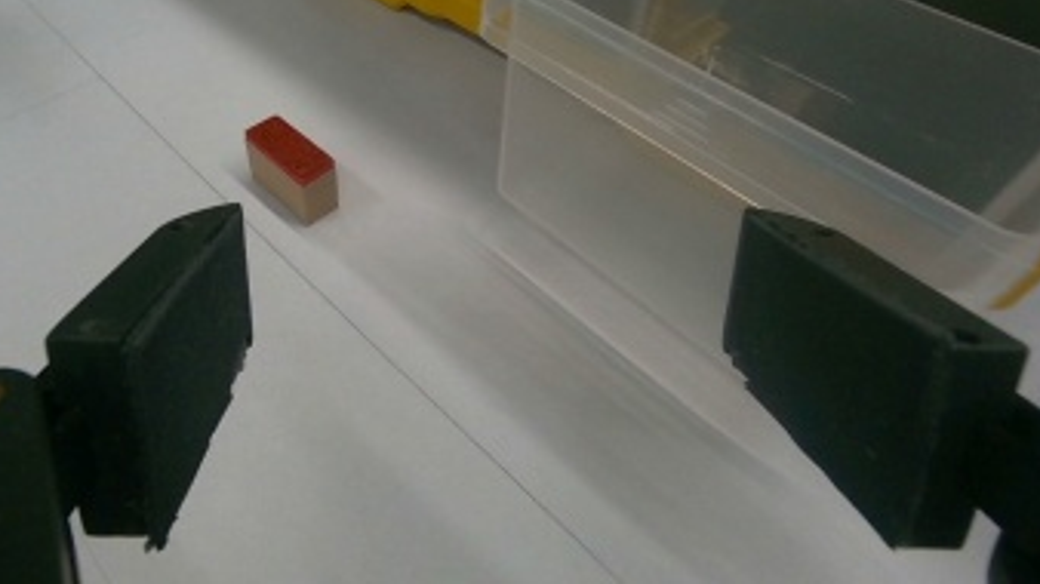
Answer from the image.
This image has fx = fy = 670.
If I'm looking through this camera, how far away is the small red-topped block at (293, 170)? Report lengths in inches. It's 9.0 inches away.
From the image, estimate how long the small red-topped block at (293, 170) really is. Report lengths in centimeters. Roughly 4.2 centimeters.
